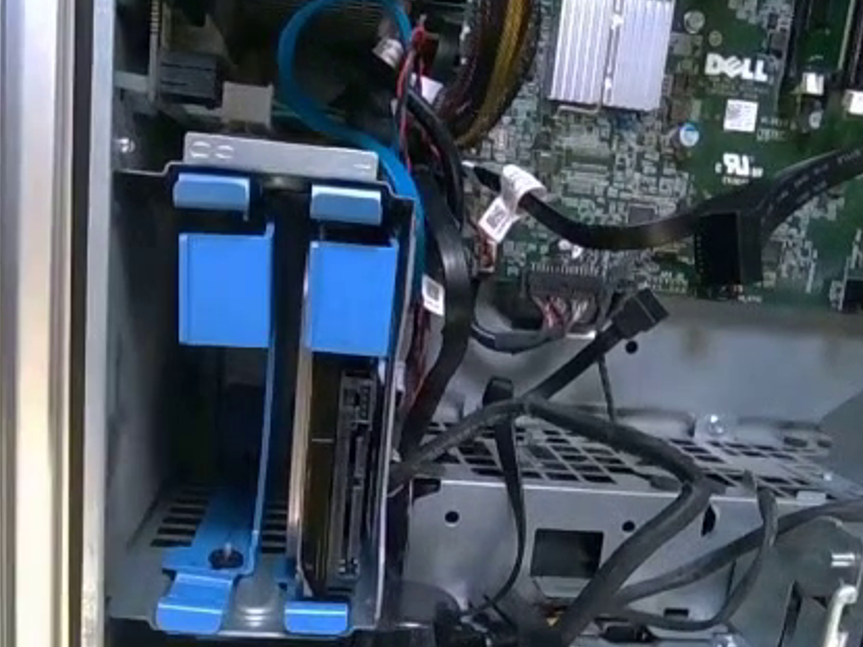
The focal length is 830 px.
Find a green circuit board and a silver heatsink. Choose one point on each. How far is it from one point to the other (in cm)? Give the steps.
Green circuit board: at (618, 167), depth ≈ 32.8 cm
Silver heatsink: at (614, 34), depth ≈ 31.0 cm
Difference across the image ≈ 4.6 cm
Depth difference = 32.8 - 31.0 = 1.8 cm
Straight-line distance = √(difference across the image² + depth difference²) = √(4.6² + 1.8²) = 4.9 cm
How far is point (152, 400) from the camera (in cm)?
25.2
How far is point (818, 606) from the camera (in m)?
0.231
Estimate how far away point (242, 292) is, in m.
0.192
